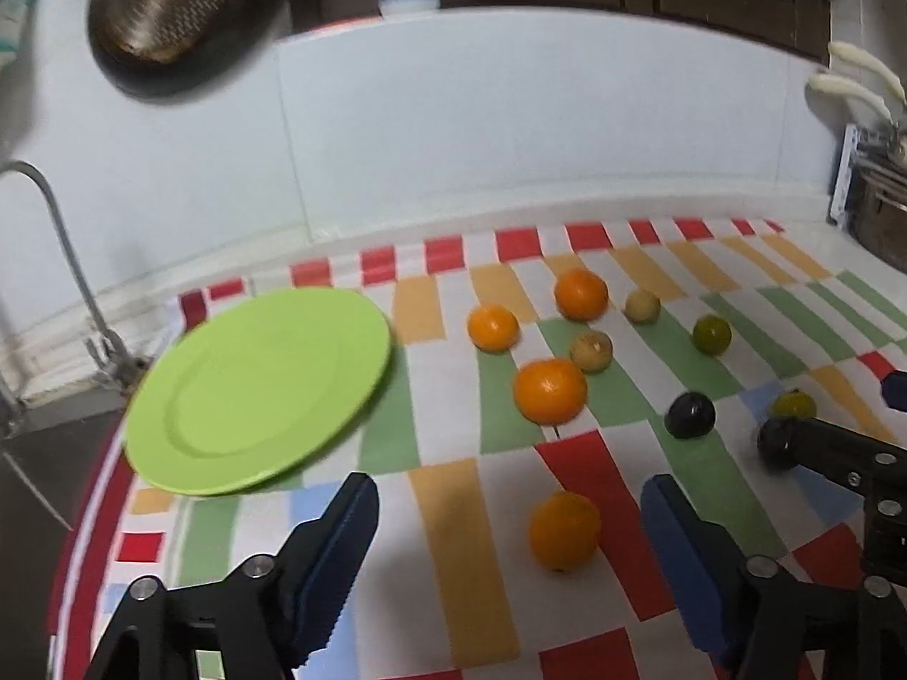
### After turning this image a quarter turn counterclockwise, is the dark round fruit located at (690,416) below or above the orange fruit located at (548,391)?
above

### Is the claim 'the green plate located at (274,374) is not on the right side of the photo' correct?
yes

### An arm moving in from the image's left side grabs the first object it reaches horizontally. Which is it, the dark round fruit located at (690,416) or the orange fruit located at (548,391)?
the orange fruit

